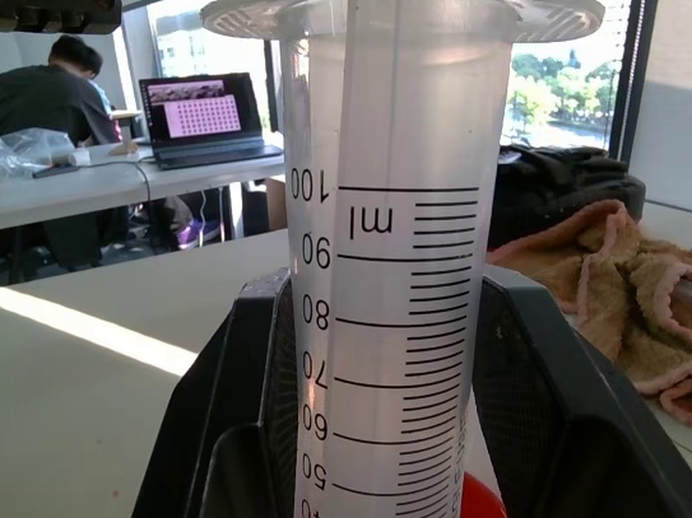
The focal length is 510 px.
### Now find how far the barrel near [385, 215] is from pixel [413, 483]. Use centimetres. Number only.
4.9

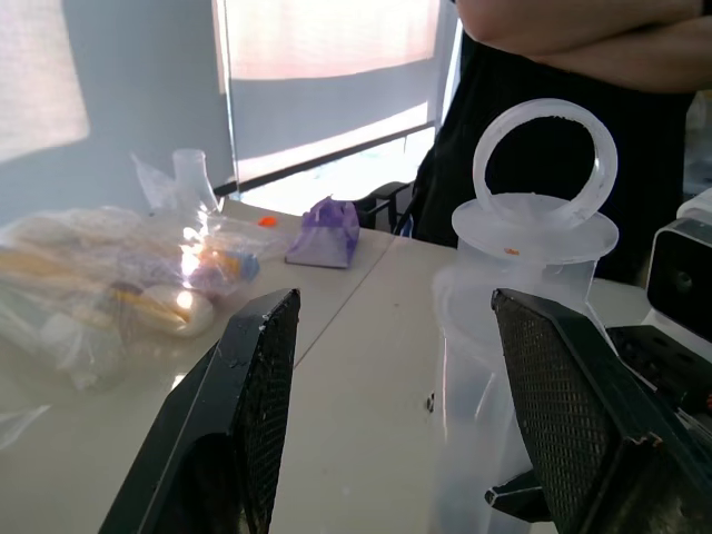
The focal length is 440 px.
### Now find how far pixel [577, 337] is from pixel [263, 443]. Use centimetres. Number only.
5.4

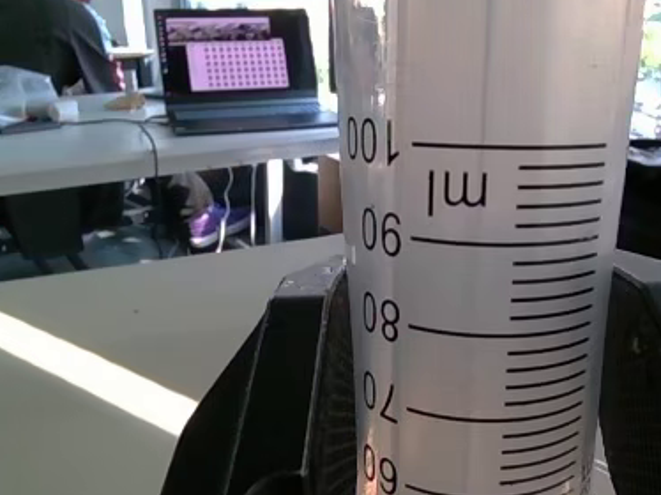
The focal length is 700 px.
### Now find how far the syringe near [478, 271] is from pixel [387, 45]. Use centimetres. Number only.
2.7

